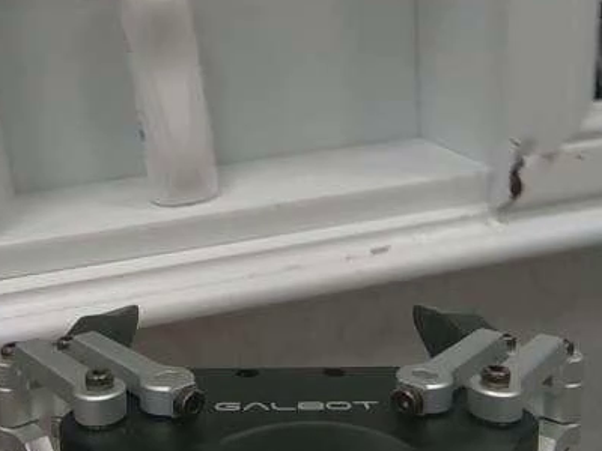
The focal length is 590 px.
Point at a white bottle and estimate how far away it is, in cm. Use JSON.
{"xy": [164, 60], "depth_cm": 28.2}
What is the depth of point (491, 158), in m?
0.311
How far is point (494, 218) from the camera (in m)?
0.307
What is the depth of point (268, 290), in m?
0.281
